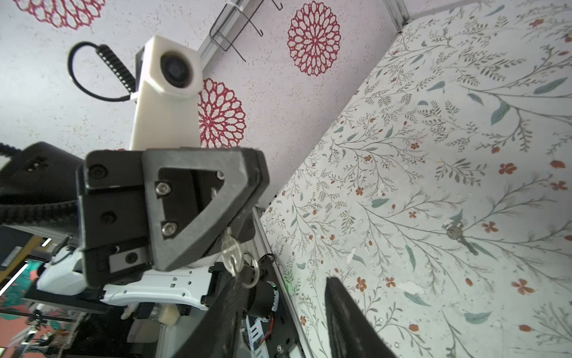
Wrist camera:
[INFO] the silver key located at (231, 254) depth: 10 cm.
[INFO] the spot at (81, 36) vs the spot at (349, 345) depth delta: 34 cm.
[INFO] depth of the spot at (441, 185): 31 cm.
[INFO] the spot at (413, 300) depth value: 27 cm.
[INFO] point-to-point distance the spot at (406, 243)–the silver key located at (231, 254): 30 cm.
[INFO] depth to the spot at (509, 172): 26 cm.
[INFO] camera range to the spot at (406, 243): 31 cm.
